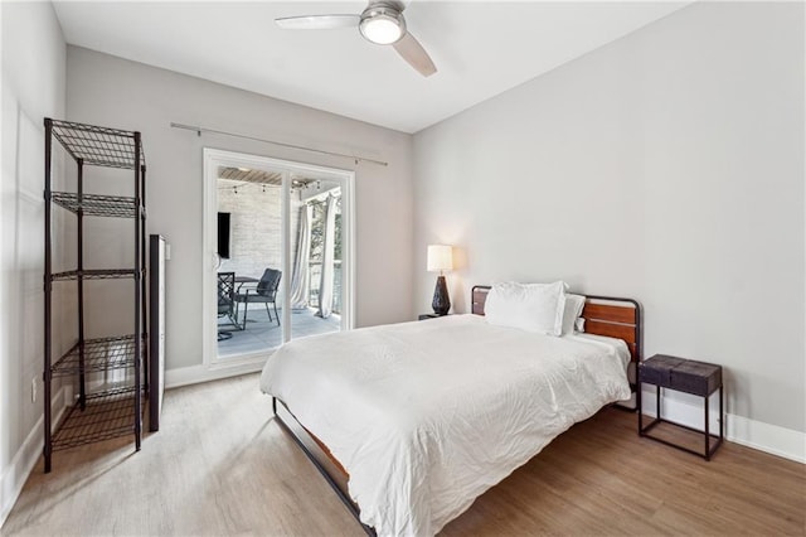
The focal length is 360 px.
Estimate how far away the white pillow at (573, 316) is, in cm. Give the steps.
Endpoints: (576, 294), (571, 334)
Real size ≈ 31.8 cm
Size in the image = √((576 − 571)² + (334 − 294)²) = 40 px
Depth = focal length × real size / size in the image = 360 × 31.8 / 40 = 286.2 cm
